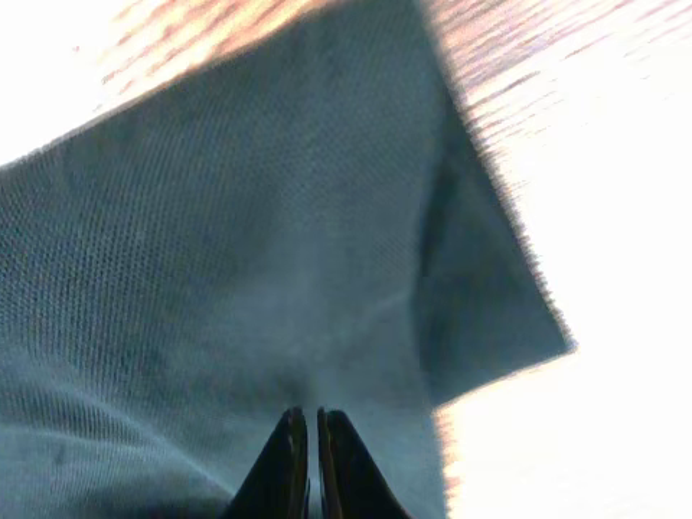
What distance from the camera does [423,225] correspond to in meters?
0.104

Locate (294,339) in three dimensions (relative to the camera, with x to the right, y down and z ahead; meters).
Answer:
(-0.012, 0.019, 0.109)

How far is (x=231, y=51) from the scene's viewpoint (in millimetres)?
93

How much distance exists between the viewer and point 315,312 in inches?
4.20

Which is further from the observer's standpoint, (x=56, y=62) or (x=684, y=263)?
(x=684, y=263)

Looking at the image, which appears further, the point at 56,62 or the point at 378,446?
the point at 378,446

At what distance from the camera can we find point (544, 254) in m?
0.112

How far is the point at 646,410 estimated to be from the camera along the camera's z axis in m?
0.130

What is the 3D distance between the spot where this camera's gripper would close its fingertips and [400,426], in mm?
38

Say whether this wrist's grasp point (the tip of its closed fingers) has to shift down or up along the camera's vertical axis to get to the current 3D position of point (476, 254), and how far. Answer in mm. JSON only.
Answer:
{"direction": "up", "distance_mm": 36}

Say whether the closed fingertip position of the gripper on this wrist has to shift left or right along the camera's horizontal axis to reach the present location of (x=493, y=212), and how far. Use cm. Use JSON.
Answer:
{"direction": "right", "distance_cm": 3.8}

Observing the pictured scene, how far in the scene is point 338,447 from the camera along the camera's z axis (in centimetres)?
7.3

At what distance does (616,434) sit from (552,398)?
0.077 ft

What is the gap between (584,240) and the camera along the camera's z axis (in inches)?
4.36

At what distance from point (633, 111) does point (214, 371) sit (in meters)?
0.106

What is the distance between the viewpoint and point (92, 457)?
115 mm

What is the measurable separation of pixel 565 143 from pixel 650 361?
6.4cm

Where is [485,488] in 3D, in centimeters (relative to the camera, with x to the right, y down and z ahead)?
(4.1, 6.7, 13.9)

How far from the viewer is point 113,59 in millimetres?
92

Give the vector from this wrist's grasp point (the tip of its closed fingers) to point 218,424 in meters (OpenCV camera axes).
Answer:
(-0.026, 0.006, 0.017)

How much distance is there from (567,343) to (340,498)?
8.4 cm

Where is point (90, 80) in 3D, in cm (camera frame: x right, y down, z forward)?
(-5.3, -3.7, 9.3)

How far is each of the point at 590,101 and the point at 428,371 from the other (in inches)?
2.81

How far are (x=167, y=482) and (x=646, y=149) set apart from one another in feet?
0.467

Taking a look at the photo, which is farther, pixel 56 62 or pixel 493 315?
pixel 493 315
